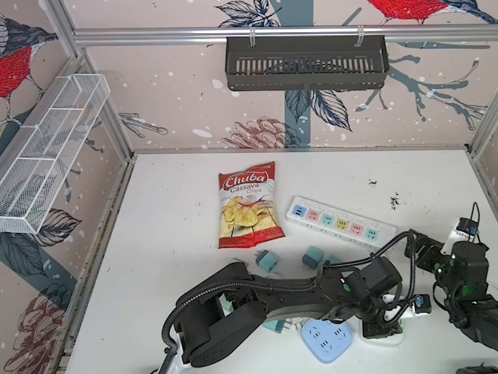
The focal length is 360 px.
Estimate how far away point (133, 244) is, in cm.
101.6
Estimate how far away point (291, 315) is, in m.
0.562
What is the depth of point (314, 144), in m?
1.265
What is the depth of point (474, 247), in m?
0.701
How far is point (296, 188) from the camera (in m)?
1.133
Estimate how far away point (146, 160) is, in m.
1.226
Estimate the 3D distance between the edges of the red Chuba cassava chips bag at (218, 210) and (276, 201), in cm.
16.6
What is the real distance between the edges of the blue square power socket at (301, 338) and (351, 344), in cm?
11.2
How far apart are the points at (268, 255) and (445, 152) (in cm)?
71.7
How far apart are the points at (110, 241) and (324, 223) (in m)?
0.603
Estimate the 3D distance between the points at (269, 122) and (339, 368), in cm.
74.6
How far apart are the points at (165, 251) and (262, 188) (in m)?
0.319
